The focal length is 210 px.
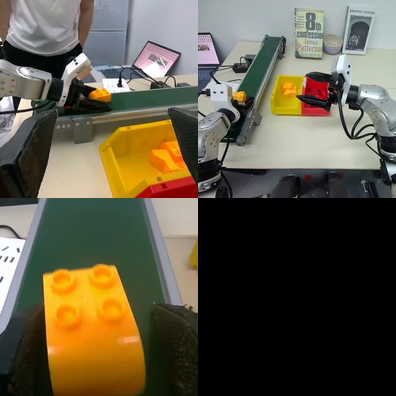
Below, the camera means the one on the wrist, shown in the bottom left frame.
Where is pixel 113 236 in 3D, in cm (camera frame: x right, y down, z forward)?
(1.0, -4.1, 14.0)

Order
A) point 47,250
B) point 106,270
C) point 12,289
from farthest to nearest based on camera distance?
point 47,250, point 12,289, point 106,270

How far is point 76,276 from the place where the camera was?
8.9 cm

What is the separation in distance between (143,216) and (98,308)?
4.23 inches

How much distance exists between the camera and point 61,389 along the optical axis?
0.234ft

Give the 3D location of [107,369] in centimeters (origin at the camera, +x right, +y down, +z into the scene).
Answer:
(0.3, 2.5, 7.2)

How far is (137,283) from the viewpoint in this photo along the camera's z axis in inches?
4.55

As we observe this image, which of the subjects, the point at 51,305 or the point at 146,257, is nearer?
the point at 51,305

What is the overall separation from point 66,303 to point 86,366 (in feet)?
0.08

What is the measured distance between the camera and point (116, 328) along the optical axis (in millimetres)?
75

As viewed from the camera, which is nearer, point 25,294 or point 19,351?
point 19,351

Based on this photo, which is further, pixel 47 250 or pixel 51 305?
pixel 47 250

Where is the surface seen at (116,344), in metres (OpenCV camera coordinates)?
(0.006, 0.016, 0.073)

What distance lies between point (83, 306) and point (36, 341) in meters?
0.02

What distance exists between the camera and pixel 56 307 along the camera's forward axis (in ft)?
0.26

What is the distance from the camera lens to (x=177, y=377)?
7.9cm

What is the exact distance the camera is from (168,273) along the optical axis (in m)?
0.12

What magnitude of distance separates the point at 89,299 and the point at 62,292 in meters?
0.01

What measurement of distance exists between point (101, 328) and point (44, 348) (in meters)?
0.03

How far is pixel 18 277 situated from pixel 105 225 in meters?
0.07

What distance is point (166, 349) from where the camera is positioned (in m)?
0.09

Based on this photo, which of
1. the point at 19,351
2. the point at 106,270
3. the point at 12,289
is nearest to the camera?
the point at 19,351

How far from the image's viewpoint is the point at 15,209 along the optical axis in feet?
0.97
